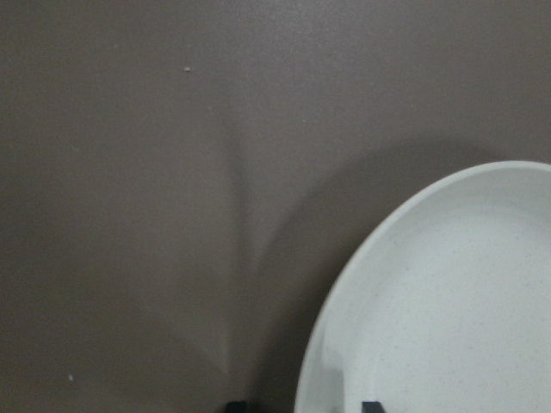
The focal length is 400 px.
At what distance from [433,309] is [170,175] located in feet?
0.396

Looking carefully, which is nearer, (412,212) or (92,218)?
(92,218)

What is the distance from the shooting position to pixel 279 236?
0.158 metres

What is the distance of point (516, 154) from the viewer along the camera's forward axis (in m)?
0.196

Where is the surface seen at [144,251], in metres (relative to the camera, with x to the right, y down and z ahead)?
(-0.047, 0.015, 0.143)

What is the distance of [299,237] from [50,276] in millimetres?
90

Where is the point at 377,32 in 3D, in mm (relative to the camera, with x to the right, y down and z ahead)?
(44, -77, 173)

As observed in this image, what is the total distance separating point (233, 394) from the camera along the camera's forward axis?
0.151 m

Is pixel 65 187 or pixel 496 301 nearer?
pixel 65 187

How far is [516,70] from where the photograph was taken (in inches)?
7.76

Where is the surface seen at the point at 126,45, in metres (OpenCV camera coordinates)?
(-0.053, -0.058, 0.142)

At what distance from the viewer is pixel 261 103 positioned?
15.7 centimetres

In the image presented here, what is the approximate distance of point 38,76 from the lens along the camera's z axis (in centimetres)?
13.4

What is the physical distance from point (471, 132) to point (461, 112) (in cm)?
1.1

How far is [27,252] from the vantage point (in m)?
0.132

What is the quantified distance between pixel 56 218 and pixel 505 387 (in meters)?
0.198

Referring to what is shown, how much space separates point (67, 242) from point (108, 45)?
7.0 centimetres

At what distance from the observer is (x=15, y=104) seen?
0.431ft

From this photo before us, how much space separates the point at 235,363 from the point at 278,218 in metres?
0.057

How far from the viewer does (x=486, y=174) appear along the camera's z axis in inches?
6.48

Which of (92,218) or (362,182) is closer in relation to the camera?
(92,218)
